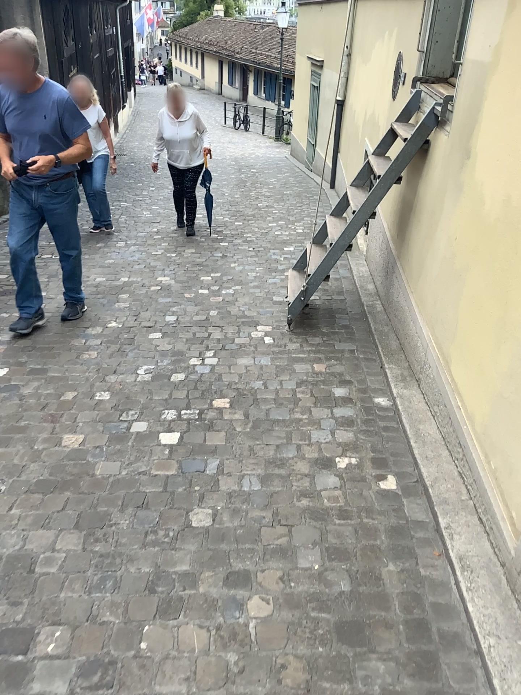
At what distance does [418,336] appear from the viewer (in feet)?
9.96

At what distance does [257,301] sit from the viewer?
169 inches

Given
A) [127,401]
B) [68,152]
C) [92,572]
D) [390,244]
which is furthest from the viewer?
[390,244]

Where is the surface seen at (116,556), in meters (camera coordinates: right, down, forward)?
(-0.46, 0.70, 1.88)

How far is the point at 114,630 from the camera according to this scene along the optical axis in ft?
5.33

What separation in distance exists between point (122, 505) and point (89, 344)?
1589 mm

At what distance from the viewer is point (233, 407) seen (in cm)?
283

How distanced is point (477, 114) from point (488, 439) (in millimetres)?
1306

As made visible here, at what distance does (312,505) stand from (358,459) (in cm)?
38

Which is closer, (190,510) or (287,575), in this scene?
(287,575)

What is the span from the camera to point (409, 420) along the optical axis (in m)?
2.67

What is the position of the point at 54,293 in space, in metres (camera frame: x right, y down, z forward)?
(-1.50, -0.34, 4.25)

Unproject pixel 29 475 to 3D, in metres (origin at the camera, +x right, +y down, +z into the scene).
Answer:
(-0.91, 0.53, 2.29)

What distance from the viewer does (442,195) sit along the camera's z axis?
110 inches

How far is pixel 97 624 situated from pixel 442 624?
0.98 metres

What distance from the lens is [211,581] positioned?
1.79 m

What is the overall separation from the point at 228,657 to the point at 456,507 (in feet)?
3.12

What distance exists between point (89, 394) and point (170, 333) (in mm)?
859

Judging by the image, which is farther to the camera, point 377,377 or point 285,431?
point 377,377

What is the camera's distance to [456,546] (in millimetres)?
1897

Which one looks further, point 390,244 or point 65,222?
point 390,244

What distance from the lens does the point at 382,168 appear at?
335 cm

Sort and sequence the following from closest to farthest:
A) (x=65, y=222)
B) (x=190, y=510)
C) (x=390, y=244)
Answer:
1. (x=190, y=510)
2. (x=65, y=222)
3. (x=390, y=244)
